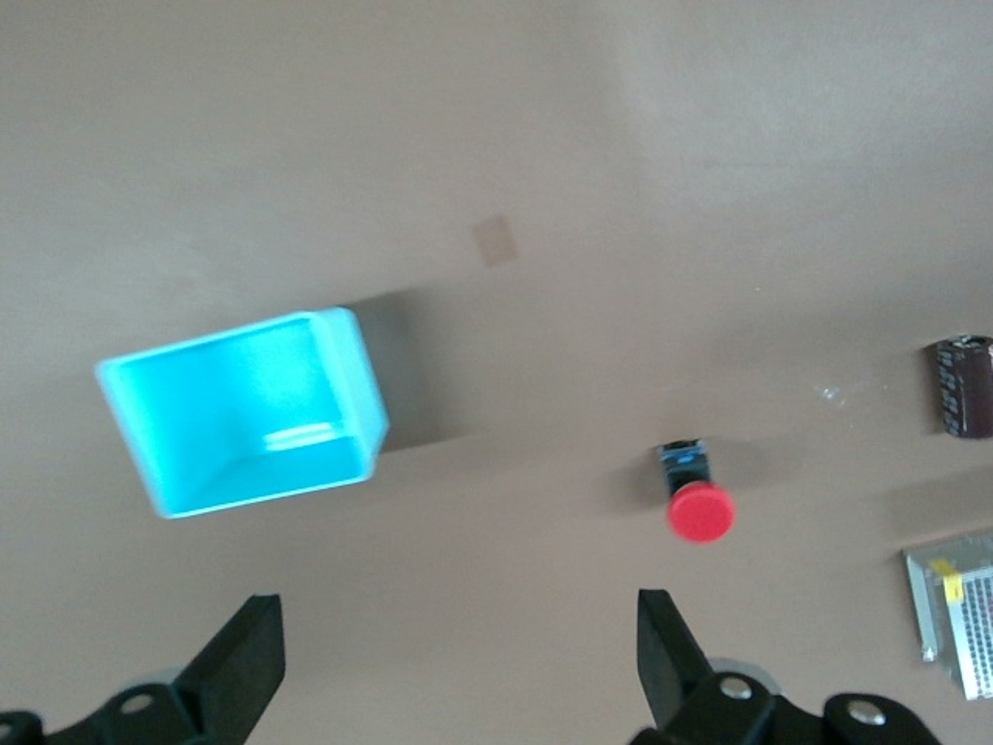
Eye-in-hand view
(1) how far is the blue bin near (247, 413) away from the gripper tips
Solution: 13.1 in
